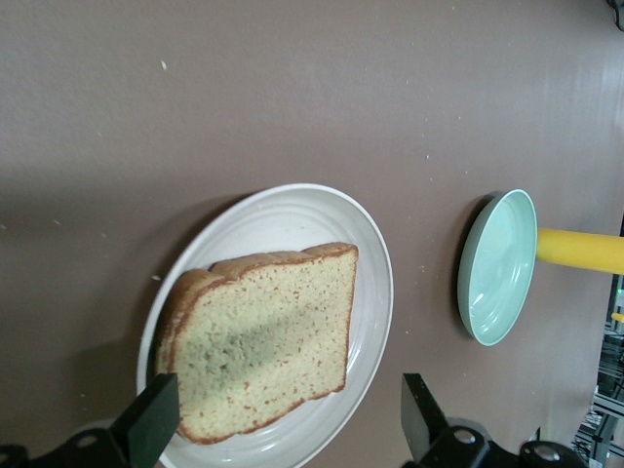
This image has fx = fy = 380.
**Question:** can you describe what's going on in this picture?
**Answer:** a thick slice of bread sits on a white plate on a brownish surface, with a mint-green dish and a yellow rod-like thing off to the right. black gripper fingers poke in from the bottom, and there are a few crumbs scattered around.

**Question:** Forward gap along the approach axis between gripper tips and the beige plate @ (375, 283), in centimetres?
**Answer:** 14.5cm

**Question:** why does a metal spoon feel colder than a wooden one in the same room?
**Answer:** metal conducts heat away from your hand faster than wood does, so it feels colder even at the same temperature.

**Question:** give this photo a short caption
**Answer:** a slice of bread waits on a white plate beside a mint-green dish.

**Question:** What is the forward (approach-axis) distance from the jaw tips to the mint-green plate @ (497, 268), in centimetres?
**Answer:** 34.9cm

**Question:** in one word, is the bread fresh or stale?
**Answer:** unknown

